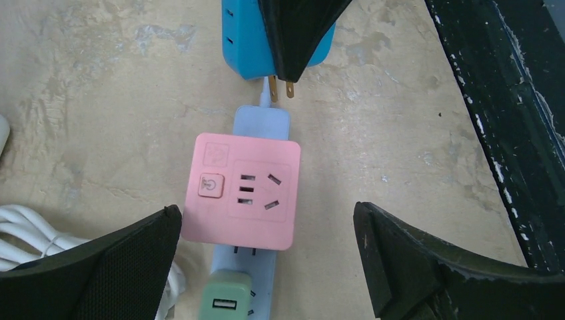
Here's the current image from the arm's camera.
[request] A horizontal line sweeps down the photo from the top edge. Which of the bright blue plug at pixel (246,49) or the green USB charger plug at pixel (226,295) does it touch first?
[reply] the bright blue plug
[request] In pixel coordinates with the origin at the top-left and y increasing downward, which has the smaller y value: the pink socket cube at pixel (242,191) or the bright blue plug at pixel (246,49)?
[reply] the bright blue plug
[request] If the photo is cropped starting at the upper edge, would the green USB charger plug at pixel (226,295) be removed before the pink socket cube at pixel (242,191)?
[reply] no
